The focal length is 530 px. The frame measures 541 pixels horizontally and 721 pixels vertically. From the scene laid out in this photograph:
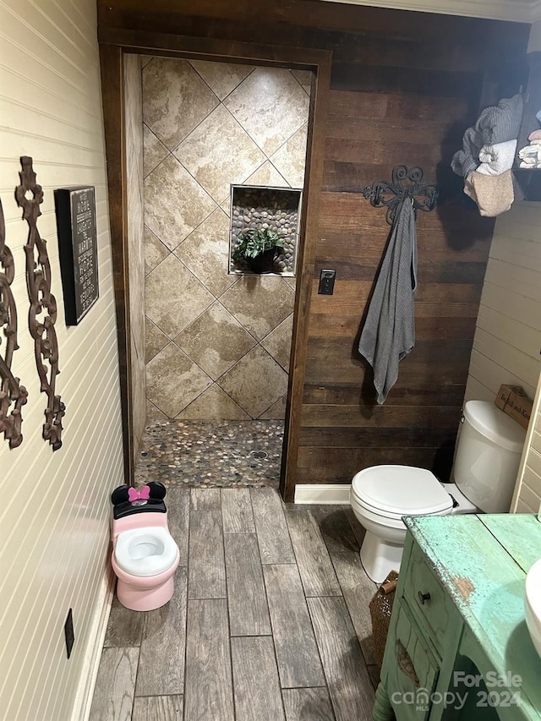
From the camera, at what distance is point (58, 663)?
1.47 meters

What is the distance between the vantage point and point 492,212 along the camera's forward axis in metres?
2.22

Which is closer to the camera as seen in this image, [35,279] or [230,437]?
[35,279]

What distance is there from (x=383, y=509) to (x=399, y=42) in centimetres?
197

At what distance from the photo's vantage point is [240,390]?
3.82 m

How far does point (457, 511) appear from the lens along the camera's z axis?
2.27 m

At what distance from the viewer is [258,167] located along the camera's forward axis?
330cm

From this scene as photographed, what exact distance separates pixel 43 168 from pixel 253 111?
2167 mm

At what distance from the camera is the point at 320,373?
2.69 m

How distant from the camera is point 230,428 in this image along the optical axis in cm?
377

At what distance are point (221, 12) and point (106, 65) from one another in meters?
0.51

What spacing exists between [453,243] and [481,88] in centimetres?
68

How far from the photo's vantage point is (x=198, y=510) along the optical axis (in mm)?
2789

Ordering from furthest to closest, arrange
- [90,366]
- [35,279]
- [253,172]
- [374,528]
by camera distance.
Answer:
[253,172]
[374,528]
[90,366]
[35,279]

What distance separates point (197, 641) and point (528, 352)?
1787 millimetres

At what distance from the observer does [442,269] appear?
2598 mm

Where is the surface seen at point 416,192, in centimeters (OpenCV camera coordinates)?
(67, -78, 246)

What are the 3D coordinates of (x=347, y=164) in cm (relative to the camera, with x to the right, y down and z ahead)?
(34, -88, 240)

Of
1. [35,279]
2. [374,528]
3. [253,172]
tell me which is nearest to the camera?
[35,279]

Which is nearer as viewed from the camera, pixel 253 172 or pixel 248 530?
pixel 248 530

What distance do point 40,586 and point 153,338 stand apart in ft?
7.90

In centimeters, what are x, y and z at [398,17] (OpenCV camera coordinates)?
(53, -143, 222)

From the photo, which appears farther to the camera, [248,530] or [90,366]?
[248,530]
